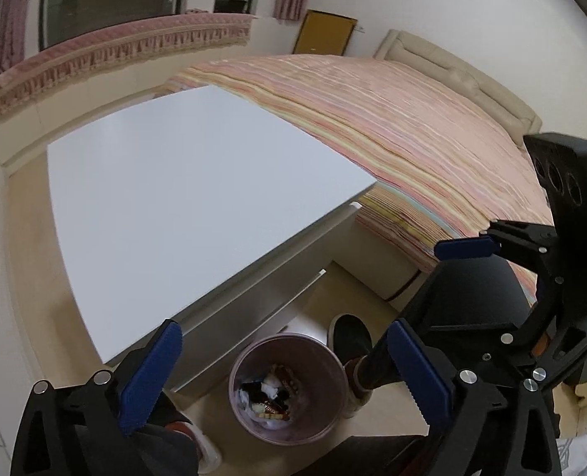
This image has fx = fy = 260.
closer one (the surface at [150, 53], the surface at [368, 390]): surface at [368, 390]
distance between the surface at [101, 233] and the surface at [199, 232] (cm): 10
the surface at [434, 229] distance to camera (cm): 47
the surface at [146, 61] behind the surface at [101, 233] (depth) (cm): 96
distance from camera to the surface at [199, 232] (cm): 21
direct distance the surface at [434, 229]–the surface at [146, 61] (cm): 178
